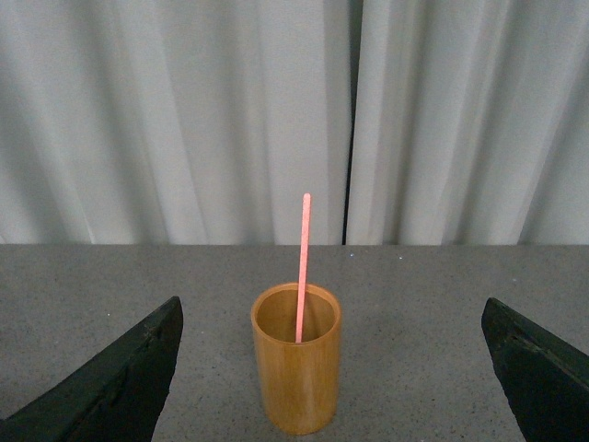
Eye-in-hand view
Measured left/right from the fingertips, the holder at pixel column 296, row 373 sits 7 millimetres to the left.
The forward distance from the fingertips along the tool axis to the holder at pixel column 296, row 373 is 127 millimetres.
In the wrist camera frame, the gripper points at the holder at pixel column 296, row 373 by going down.
